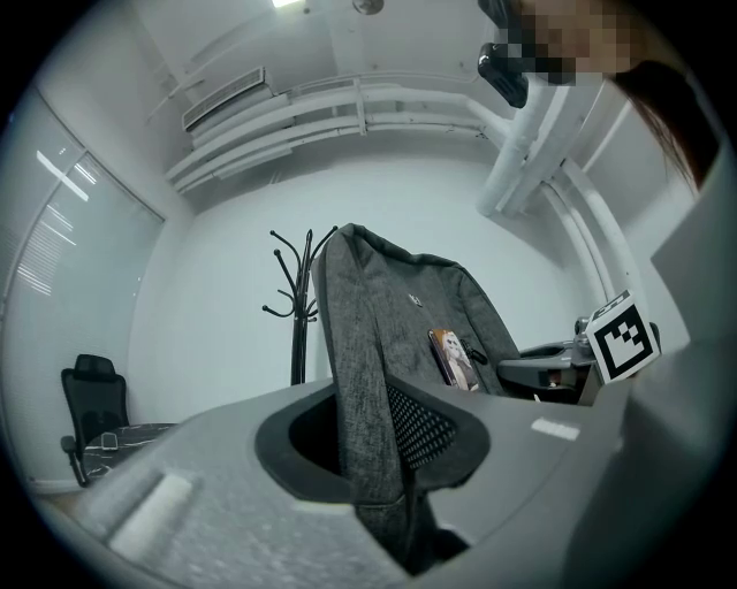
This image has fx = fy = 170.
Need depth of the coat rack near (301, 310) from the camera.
61.0 cm
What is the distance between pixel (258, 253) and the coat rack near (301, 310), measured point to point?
77.2 cm
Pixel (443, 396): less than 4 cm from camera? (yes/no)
no
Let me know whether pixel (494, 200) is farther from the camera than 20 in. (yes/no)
yes
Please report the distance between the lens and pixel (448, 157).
129.0 cm
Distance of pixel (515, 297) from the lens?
80.9 cm
